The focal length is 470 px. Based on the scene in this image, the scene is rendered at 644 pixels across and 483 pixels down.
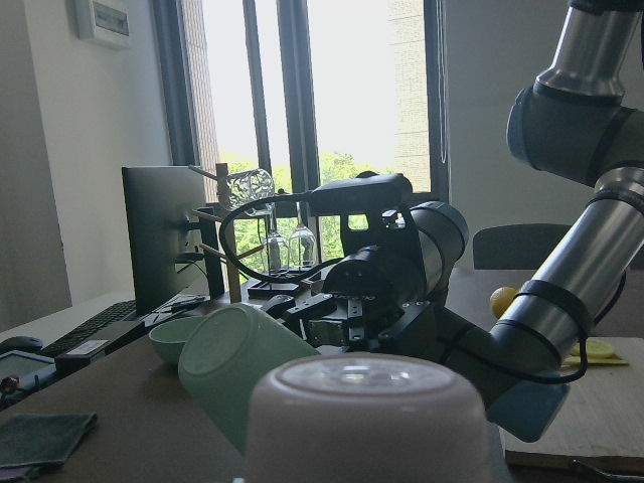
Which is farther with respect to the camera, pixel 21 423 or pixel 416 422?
pixel 21 423

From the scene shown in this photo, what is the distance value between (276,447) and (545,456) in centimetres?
48.4

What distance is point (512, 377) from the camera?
1.289ft

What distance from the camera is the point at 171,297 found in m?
1.176

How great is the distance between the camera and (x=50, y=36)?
2.224m

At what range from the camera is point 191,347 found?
0.904 feet

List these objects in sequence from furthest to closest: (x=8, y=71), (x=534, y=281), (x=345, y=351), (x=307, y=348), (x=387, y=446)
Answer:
(x=8, y=71)
(x=534, y=281)
(x=345, y=351)
(x=307, y=348)
(x=387, y=446)

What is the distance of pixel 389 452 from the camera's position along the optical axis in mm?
82

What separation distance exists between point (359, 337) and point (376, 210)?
0.126 metres

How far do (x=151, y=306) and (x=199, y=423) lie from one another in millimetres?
513

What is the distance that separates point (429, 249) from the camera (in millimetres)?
445

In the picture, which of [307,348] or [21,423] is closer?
[307,348]

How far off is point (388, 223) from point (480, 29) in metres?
2.146

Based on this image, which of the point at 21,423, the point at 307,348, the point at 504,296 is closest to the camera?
the point at 307,348

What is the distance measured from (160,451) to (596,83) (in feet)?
2.145

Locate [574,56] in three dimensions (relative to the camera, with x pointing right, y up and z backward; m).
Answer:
(0.281, 0.210, -0.521)

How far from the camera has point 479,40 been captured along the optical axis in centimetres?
219.8

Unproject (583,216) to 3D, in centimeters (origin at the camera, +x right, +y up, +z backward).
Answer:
(26.6, 2.8, -47.7)

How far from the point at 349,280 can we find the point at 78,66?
8.445 feet

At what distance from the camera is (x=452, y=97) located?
2.277m

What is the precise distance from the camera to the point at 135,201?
1.004 metres

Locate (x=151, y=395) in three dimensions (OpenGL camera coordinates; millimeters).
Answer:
(-255, -227, -699)

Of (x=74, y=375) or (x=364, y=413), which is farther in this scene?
(x=74, y=375)
